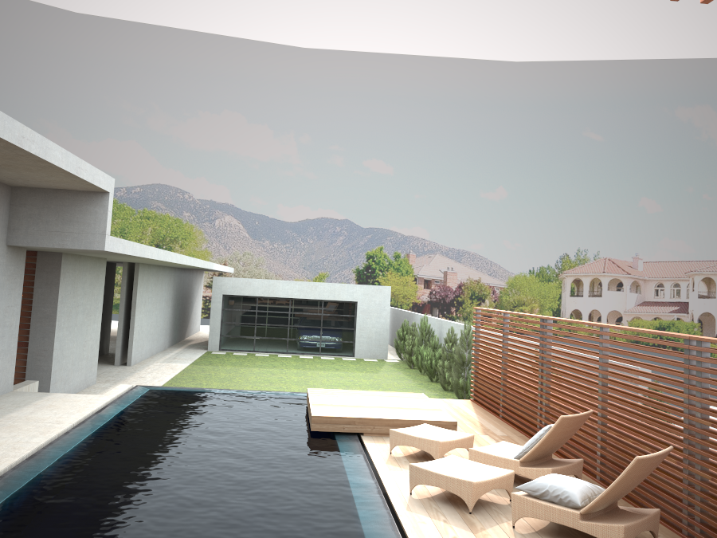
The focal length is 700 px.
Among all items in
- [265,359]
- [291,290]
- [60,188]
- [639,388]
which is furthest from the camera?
[291,290]

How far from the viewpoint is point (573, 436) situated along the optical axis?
28.5 feet

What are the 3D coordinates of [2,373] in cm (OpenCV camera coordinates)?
(-560, 164, 1113)

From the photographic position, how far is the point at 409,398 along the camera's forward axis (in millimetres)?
11713

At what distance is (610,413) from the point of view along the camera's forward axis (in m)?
7.79

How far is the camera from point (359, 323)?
27.1 m

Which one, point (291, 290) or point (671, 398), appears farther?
point (291, 290)

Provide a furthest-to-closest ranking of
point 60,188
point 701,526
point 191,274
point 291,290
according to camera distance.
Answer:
point 191,274
point 291,290
point 60,188
point 701,526

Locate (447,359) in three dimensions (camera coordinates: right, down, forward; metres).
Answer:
(2.38, 2.43, 19.17)

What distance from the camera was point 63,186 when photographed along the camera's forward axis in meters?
10.6

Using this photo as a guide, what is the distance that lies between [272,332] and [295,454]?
18622 mm

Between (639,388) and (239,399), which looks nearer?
(639,388)

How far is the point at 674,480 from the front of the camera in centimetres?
646

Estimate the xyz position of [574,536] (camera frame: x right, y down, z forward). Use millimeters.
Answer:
(1832, 2262, 6172)

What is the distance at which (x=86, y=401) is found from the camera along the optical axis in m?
11.1

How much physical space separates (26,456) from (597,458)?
20.5 ft

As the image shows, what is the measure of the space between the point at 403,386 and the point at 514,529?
13.4m

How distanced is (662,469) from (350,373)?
15512mm

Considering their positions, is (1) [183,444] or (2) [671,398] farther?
(1) [183,444]

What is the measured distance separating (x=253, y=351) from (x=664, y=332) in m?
21.4

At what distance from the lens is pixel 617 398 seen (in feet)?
25.4

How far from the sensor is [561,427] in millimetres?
7377

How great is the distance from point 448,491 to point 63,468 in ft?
12.9
